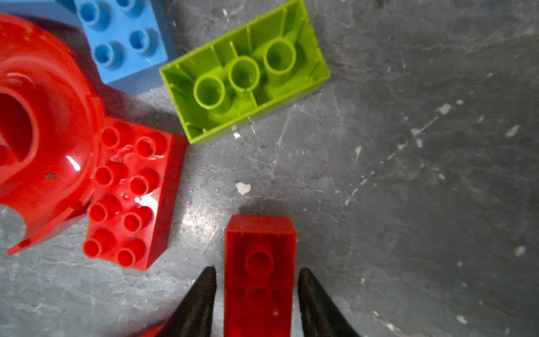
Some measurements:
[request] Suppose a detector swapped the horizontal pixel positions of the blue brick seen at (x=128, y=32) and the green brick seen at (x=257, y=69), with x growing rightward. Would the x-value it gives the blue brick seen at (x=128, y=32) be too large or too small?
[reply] Too large.
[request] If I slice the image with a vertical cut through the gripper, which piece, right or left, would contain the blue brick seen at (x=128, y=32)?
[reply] Left.
